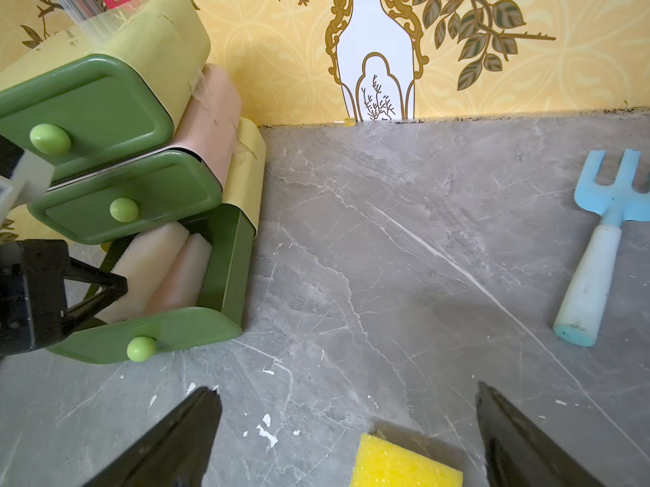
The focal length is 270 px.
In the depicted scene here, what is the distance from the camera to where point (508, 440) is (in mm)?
71

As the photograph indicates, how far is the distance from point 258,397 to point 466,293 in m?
0.22

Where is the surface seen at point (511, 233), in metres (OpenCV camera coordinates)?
(0.196, -0.009, 0.278)

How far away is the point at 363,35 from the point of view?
1.351 ft

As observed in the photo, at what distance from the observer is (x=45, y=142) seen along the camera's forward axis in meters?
0.24

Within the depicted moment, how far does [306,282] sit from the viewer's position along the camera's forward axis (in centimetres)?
32.1

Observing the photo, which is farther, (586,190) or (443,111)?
(443,111)

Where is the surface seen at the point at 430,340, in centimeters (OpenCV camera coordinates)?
(9.5, 8.2, 24.2)

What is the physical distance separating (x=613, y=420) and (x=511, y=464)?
7.37 inches

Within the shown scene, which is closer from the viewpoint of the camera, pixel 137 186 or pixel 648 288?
pixel 648 288

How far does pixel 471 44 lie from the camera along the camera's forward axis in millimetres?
369

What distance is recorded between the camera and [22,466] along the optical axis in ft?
0.97

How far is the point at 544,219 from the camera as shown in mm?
275

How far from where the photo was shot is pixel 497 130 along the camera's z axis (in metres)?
0.37

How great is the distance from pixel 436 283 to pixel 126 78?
0.32m

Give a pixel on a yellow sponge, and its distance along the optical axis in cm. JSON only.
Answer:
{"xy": [405, 464], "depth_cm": 18.4}

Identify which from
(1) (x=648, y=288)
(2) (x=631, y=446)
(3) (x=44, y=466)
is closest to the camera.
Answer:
(2) (x=631, y=446)

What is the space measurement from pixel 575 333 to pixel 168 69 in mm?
404
